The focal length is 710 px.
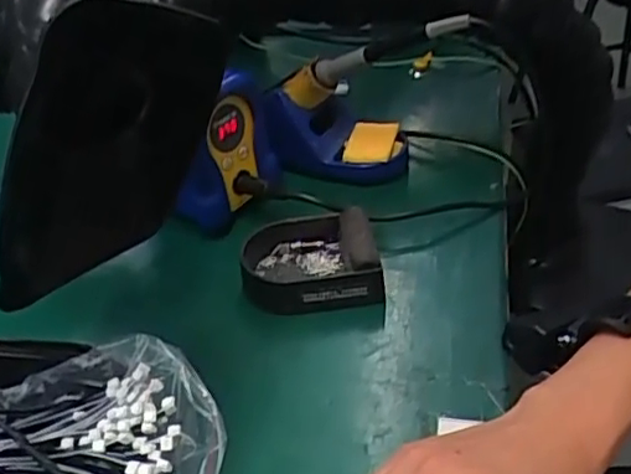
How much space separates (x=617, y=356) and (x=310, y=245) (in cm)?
24.5

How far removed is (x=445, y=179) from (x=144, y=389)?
0.45 meters

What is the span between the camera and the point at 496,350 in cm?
47.1

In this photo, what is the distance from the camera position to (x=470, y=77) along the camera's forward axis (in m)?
0.80

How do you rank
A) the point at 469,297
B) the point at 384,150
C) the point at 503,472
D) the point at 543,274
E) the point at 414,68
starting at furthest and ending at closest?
the point at 543,274 → the point at 414,68 → the point at 384,150 → the point at 469,297 → the point at 503,472

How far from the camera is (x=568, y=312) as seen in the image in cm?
93.9

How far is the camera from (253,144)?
2.012 feet

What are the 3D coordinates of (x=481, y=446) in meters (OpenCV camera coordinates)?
(0.082, 0.103, 0.349)

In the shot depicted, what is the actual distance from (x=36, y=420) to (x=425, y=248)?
12.43 inches

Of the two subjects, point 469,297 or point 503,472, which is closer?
point 503,472

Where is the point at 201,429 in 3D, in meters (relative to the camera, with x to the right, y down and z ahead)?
(-0.064, 0.108, 0.393)

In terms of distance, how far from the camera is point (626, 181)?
114.8cm

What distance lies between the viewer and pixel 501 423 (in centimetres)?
37.6

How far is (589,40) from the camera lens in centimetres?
68.9

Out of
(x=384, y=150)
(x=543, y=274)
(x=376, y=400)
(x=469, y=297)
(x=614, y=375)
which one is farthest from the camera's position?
(x=543, y=274)

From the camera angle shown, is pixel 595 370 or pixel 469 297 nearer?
pixel 595 370

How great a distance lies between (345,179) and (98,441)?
1.152 feet

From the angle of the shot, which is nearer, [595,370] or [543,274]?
[595,370]

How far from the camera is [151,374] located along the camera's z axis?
404mm

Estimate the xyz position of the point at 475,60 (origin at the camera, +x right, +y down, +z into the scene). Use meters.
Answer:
(0.180, -0.198, 0.794)

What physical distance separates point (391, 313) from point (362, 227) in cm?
7.0

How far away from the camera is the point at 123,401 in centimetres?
37.7

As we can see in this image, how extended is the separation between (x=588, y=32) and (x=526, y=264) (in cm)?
30.5
